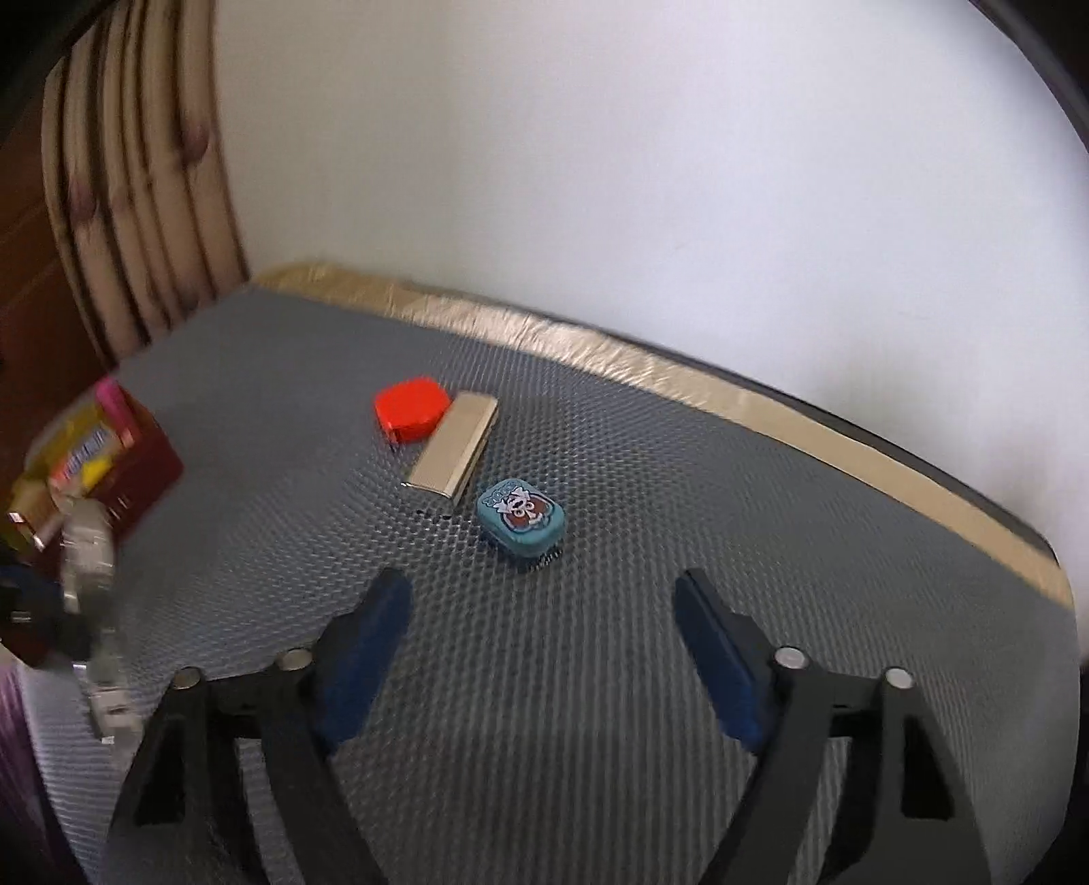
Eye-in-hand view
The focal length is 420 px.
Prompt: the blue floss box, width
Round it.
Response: 4 cm

